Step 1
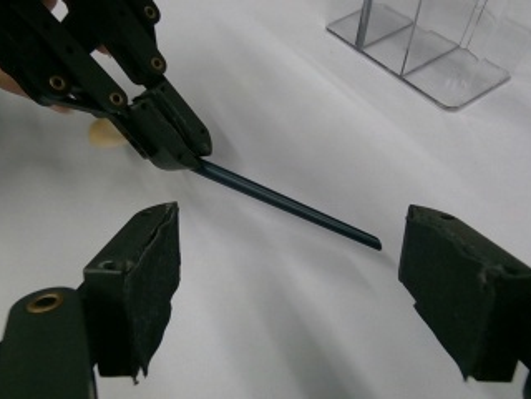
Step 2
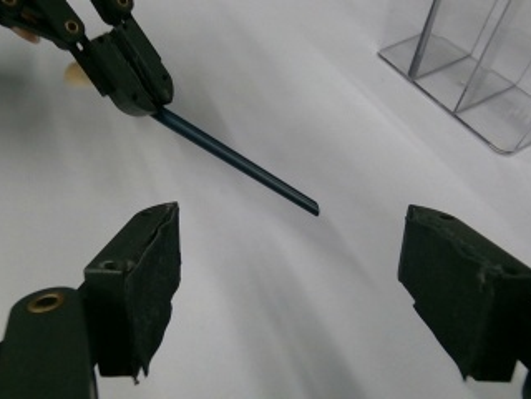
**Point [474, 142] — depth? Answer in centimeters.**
23.0

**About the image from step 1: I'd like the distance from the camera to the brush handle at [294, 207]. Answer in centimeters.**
17.6

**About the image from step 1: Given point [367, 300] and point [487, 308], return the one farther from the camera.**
point [367, 300]

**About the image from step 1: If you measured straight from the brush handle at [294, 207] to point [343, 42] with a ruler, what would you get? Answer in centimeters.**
16.6

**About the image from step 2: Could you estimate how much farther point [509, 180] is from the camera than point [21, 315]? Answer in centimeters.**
15.3

